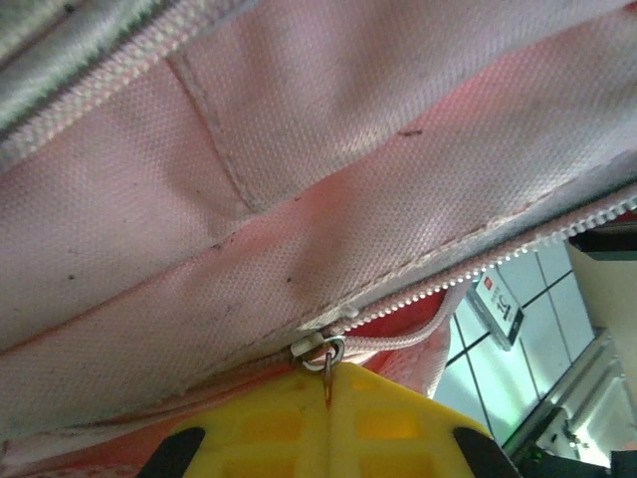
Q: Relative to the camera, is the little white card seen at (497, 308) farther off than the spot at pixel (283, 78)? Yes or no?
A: yes
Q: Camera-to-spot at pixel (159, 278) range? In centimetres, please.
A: 7.2
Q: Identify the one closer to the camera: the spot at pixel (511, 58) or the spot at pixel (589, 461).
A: spot at pixel (511, 58)
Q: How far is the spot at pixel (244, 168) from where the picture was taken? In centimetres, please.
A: 6.3
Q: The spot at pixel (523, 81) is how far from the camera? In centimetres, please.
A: 6.1
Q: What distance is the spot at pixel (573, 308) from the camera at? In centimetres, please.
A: 52.6
